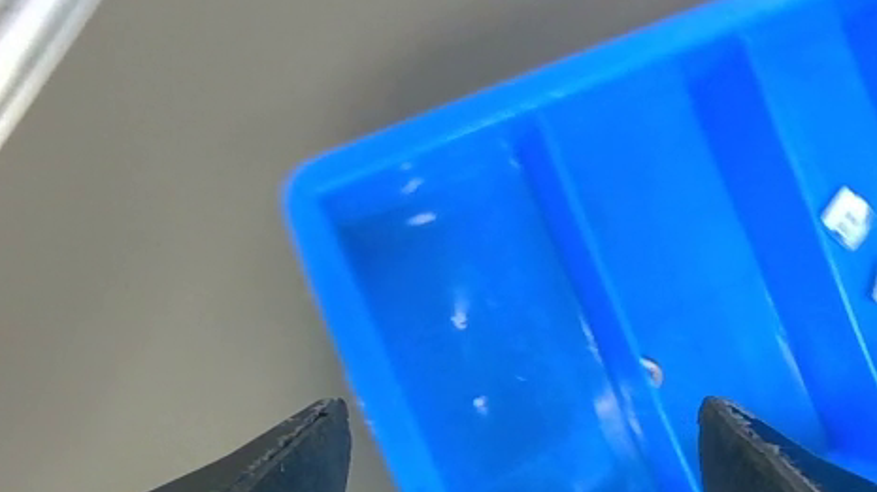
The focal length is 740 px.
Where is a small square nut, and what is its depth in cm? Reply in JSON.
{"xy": [849, 215], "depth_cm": 32.8}
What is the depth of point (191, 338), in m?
0.301
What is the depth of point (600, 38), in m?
0.323
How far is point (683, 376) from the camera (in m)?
0.325
